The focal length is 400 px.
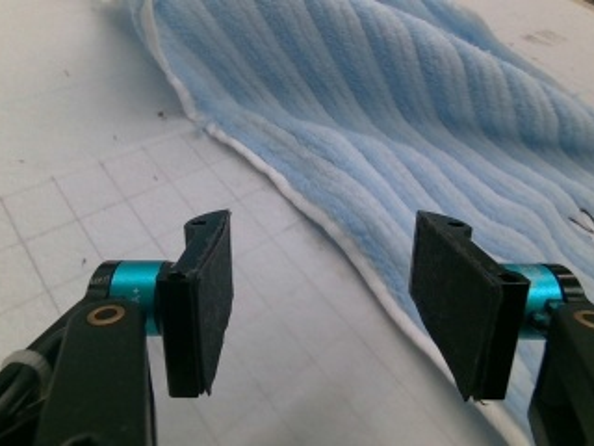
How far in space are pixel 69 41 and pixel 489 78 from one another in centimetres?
23.0

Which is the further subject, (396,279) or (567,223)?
(567,223)

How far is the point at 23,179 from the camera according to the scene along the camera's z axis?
156 millimetres

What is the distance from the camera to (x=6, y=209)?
14.6cm

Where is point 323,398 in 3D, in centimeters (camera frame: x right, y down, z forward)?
(0.9, 5.6, 12.9)

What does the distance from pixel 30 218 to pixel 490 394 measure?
156 mm

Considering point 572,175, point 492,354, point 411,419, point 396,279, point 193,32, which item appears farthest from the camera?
point 572,175

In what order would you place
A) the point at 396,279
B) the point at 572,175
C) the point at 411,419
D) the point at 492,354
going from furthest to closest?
the point at 572,175
the point at 396,279
the point at 411,419
the point at 492,354

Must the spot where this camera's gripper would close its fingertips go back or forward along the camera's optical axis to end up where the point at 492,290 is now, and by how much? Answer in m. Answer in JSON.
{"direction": "back", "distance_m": 0.041}

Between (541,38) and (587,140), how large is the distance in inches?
7.61

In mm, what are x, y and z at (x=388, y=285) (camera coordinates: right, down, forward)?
(36, 24, 159)

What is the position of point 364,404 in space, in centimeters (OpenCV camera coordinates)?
(2.2, 5.8, 13.0)

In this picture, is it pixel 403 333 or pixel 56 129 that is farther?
pixel 56 129

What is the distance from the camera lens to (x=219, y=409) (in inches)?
4.72

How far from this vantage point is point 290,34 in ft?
0.662

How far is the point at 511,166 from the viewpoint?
22.3 cm

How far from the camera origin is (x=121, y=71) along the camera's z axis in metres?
0.212

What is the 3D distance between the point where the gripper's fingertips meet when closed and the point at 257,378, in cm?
5.0

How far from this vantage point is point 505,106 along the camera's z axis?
8.66 inches

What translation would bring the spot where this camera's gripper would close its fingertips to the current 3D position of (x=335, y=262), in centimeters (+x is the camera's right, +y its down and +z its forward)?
(0.9, 1.0, 5.0)

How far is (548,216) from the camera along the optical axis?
7.99 inches

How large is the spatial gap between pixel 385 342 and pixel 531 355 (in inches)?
2.03

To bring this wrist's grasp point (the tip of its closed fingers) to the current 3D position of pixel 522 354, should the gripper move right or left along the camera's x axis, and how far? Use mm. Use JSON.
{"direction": "right", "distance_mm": 74}

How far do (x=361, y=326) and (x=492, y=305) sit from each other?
80 mm

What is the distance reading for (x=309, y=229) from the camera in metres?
0.170

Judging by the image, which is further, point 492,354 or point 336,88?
point 336,88
